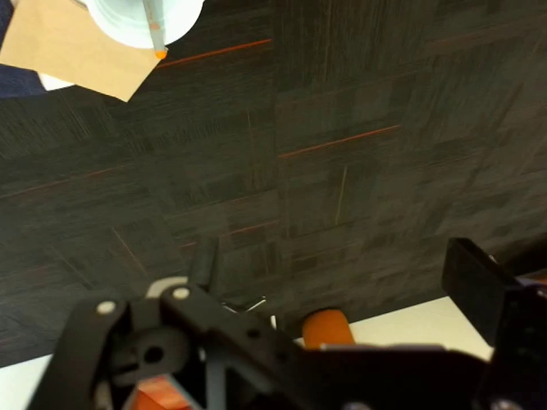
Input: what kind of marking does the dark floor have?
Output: It has fine streaks in a patchwork of directions, with a few thin orange and yellowish lines.
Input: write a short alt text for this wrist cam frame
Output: View past a black gripper to a dark carpeted floor, with a white round object and brown sheet at the top left.
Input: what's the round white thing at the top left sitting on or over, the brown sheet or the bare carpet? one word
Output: sheet
Input: I want the one farther from the camera, the surface at (x=380, y=298) or the point near (x=154, y=25).
Output: The surface at (x=380, y=298)
